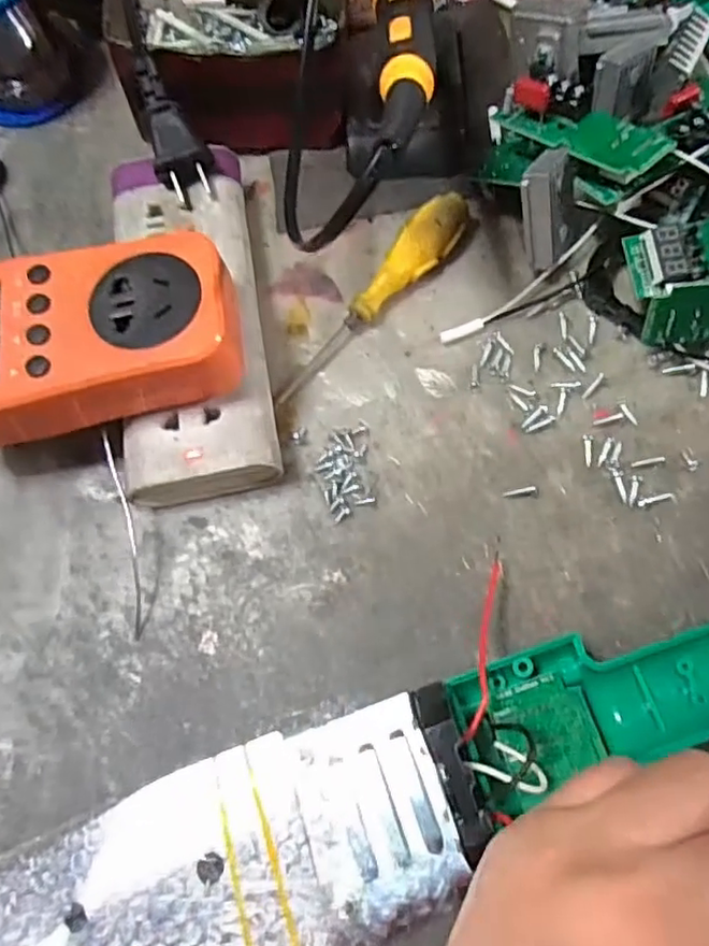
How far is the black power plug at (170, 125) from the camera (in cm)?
30.6
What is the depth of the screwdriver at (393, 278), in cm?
30.9
